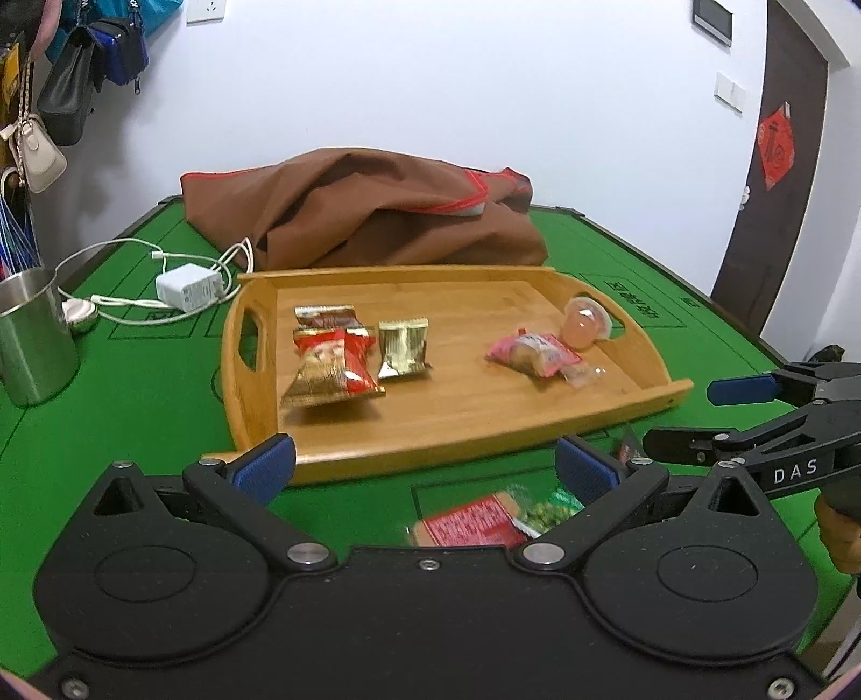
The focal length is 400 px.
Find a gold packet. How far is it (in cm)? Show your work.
Pixel: (404, 348)
Edge pixels: (380, 349), (425, 347)
Apparent span = √((425 - 380)² + (349 - 347)²) = 45 px
Actual span ≈ 3.5 cm
Distance = focal length · actual span / apparent span = 400 · 3.5 / 45 = 31.1 cm
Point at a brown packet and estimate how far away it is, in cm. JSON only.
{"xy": [326, 316], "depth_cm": 32.9}
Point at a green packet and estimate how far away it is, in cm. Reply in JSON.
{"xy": [549, 509], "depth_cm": 19.9}
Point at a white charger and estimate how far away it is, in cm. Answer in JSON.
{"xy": [189, 288], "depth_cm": 34.9}
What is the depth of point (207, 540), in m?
0.057
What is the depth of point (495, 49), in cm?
73.3
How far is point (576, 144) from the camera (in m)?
0.896
